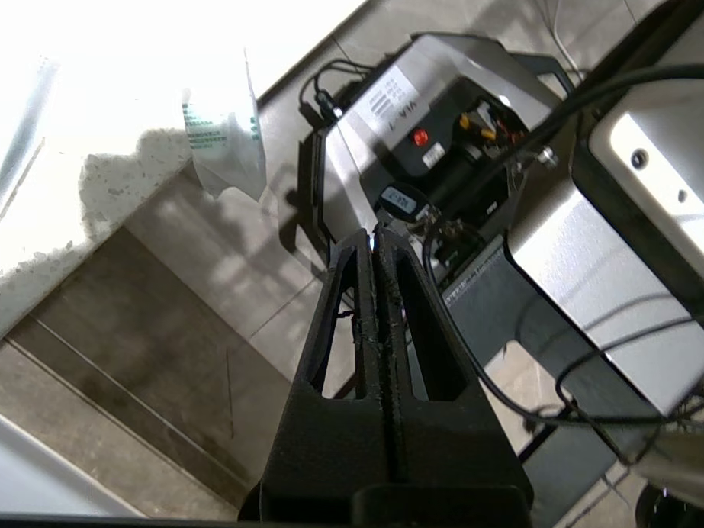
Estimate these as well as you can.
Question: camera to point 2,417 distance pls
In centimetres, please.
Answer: 42.8

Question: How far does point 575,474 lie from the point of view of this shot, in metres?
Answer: 0.288

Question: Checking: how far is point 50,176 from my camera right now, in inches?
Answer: 7.5

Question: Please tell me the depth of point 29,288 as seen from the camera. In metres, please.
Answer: 0.196

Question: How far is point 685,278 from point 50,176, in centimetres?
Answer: 32.4

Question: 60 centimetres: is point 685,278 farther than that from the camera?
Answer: no

